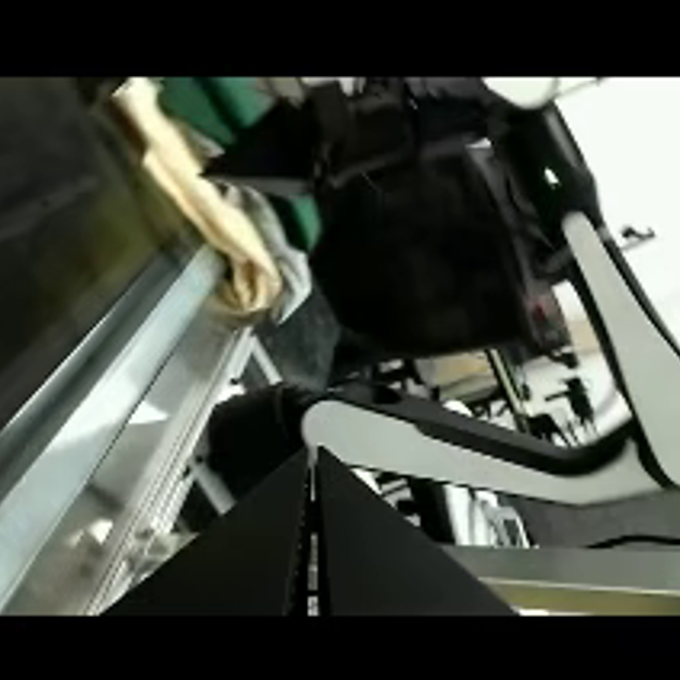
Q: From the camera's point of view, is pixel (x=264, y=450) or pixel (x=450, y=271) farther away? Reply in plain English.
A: Looking at pixel (x=450, y=271) and pixel (x=264, y=450), the one further back is pixel (x=450, y=271).
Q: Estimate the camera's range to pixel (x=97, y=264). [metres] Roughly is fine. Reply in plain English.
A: The distance from the camera to pixel (x=97, y=264) comes out to 0.6 meters.
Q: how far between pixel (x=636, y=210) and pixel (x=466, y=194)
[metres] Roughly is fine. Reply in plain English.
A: A straight line from pixel (x=636, y=210) to pixel (x=466, y=194) would be 3.5 meters long.
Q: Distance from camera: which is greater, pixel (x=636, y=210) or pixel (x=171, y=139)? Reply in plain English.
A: Between pixel (x=636, y=210) and pixel (x=171, y=139), the greater distance from the camera belongs to pixel (x=636, y=210).
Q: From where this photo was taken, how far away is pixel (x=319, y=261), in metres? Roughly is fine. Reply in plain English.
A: In camera coordinates, pixel (x=319, y=261) has a depth of 1.7 meters.
